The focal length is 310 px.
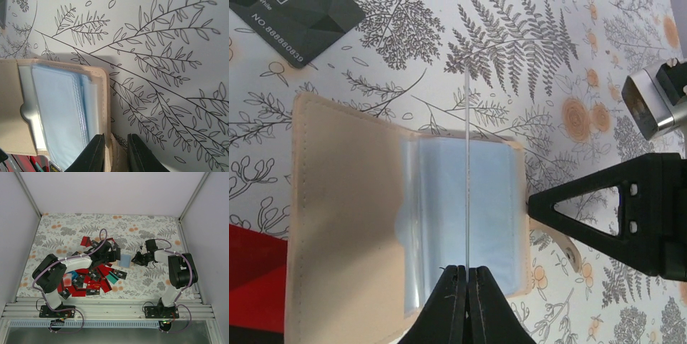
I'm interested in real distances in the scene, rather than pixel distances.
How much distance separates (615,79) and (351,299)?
325mm

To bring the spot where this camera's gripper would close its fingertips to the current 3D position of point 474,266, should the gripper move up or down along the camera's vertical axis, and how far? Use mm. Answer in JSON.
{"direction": "down", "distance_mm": 24}

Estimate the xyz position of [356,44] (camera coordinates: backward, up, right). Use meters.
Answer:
(-0.170, 0.070, -0.056)

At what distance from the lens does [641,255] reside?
167 millimetres

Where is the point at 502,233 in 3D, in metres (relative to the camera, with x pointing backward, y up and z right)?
(-0.206, -0.041, 0.030)

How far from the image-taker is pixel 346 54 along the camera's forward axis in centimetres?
16.7

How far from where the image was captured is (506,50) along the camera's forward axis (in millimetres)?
237

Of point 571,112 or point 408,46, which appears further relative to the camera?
point 571,112

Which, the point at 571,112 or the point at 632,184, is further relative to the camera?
the point at 571,112

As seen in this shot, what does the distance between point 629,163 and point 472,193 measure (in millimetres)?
93

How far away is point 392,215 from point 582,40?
10.15 inches

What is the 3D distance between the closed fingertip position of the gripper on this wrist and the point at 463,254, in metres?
0.09

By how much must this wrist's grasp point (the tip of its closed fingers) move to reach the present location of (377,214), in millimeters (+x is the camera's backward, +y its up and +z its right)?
(-55, 14, -42)

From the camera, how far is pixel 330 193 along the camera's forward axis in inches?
5.24

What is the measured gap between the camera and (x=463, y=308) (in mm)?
71

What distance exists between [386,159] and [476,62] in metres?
0.10

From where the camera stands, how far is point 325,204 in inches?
5.15

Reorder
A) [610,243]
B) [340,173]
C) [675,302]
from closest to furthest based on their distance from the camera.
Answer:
[340,173]
[610,243]
[675,302]

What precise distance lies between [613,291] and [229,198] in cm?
29.0

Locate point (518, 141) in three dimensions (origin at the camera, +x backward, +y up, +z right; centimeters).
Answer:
(-23.1, 2.3, 4.6)

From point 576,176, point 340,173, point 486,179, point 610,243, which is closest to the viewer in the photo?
point 340,173

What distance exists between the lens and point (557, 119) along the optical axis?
0.855 ft

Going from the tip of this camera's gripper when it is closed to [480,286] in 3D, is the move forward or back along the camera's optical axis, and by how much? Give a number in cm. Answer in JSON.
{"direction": "back", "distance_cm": 1.8}

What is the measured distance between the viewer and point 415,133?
0.601 feet

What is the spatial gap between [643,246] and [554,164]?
0.10 m

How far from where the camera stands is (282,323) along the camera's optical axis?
134 mm

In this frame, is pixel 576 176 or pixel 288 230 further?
pixel 576 176
